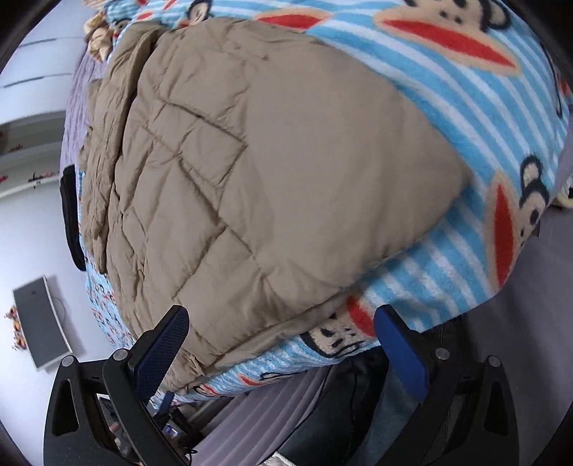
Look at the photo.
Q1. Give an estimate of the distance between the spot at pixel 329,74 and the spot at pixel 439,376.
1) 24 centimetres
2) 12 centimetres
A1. 2)

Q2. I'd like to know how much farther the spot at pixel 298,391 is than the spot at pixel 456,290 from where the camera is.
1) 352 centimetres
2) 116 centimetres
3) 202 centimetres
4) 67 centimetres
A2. 4)

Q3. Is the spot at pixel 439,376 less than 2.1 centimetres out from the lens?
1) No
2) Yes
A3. 1)

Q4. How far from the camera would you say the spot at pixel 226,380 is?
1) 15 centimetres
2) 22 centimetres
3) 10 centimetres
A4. 2)

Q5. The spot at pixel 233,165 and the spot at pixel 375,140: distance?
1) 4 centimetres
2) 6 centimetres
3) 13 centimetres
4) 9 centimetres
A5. 4)

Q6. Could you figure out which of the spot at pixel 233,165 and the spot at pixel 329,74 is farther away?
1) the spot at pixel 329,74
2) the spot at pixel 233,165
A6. 2)

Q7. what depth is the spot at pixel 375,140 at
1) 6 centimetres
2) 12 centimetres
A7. 1)

